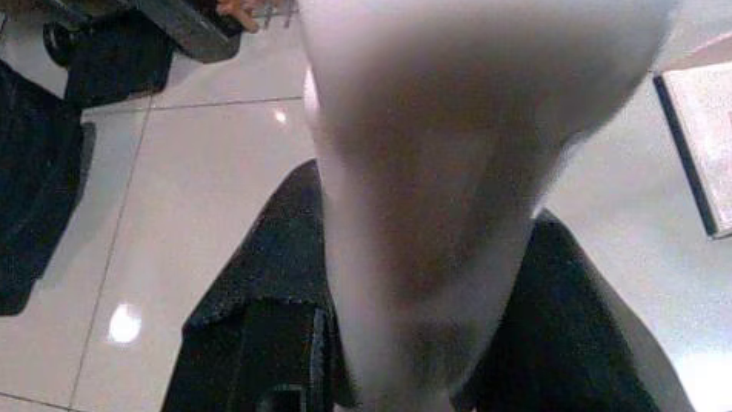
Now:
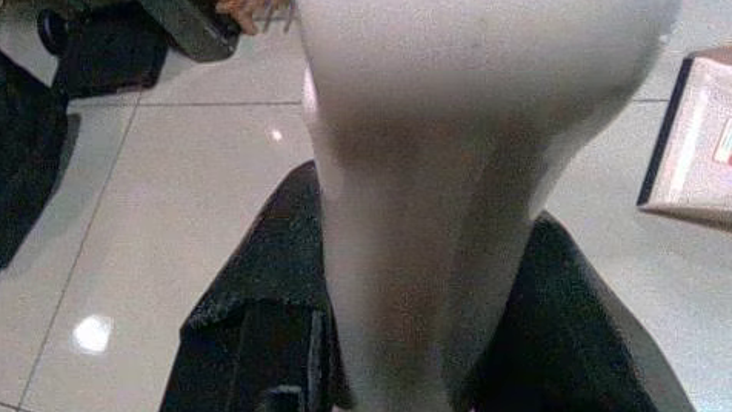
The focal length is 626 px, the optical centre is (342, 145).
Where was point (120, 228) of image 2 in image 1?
[146, 231]
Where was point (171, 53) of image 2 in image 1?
[176, 56]
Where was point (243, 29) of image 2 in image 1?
[245, 27]
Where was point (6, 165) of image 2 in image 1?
[30, 180]
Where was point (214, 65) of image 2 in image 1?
[219, 65]
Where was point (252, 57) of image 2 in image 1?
[256, 54]
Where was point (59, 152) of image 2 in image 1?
[78, 162]
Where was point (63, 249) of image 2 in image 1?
[93, 256]
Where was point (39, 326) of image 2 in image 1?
[78, 330]
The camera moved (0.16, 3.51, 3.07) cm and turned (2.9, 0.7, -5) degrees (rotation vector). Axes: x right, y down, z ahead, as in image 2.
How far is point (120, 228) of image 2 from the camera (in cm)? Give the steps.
Match in image 1: (146, 231)
Lens distortion: small
Without the rotation = (146, 231) rotated by (-2.9, -0.7, 5) degrees = (128, 246)
Disparity in y = 246 - 228 = 18 px
Pixels from centre = 246 - 145 = 101 px
Depth = (focal length * move down - pixels from centre * move ahead) / disparity = (626 * 3.51 - 101 * 3.07) / 18 = (2197.26 - 310.07) / 18 = 1887.19 / 18 = 104.8 cm
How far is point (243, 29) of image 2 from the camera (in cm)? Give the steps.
Match in image 1: (245, 27)
Lens distortion: small
Without the rotation = (245, 27) rotated by (-2.9, -0.7, 5) degrees = (247, 51)
Disparity in y = 51 - 29 = 22 px
Pixels from centre = 51 - 145 = -94 px
Depth = (focal length * move down - pixels from centre * move ahead) / disparity = (626 * 3.51 - (-94) * 3.07) / 22 = (2197.26 - (-288.58)) / 22 = 2485.84 / 22 = 113.0 cm
